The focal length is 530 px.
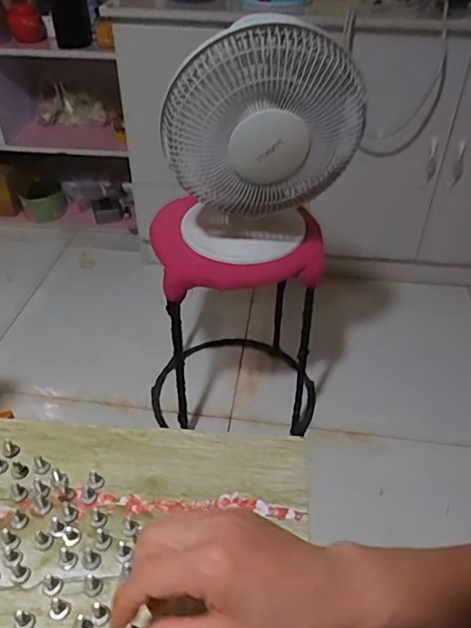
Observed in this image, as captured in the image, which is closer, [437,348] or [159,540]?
[159,540]

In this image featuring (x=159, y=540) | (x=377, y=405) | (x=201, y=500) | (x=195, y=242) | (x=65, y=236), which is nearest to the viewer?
(x=159, y=540)

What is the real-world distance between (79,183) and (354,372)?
1037mm

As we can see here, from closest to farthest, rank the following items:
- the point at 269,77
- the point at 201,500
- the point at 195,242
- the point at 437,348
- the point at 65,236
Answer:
the point at 201,500 < the point at 269,77 < the point at 195,242 < the point at 437,348 < the point at 65,236

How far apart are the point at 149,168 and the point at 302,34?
30.81 inches

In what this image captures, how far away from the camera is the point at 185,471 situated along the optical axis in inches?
15.74

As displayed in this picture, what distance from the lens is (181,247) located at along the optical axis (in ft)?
2.750

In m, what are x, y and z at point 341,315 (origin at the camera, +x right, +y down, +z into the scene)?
(0.305, 0.005, 1.512)

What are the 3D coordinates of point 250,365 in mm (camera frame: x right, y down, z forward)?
(34, 122, 1242)

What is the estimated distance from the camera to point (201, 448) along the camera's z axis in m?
0.416

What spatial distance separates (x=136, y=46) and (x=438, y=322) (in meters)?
0.972

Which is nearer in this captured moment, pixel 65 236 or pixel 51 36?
pixel 51 36

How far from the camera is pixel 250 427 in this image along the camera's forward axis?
108.1cm

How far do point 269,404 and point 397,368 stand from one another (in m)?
0.332

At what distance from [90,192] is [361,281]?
34.21 inches

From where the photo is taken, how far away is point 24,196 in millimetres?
1593

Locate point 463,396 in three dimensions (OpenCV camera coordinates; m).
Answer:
(0.526, 0.191, 1.213)

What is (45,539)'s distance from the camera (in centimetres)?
35.6

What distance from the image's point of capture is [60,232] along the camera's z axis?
164.1 centimetres

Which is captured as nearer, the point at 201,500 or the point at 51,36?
the point at 201,500

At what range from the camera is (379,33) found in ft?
4.048

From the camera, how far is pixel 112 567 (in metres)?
0.346

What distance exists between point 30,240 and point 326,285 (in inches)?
36.15
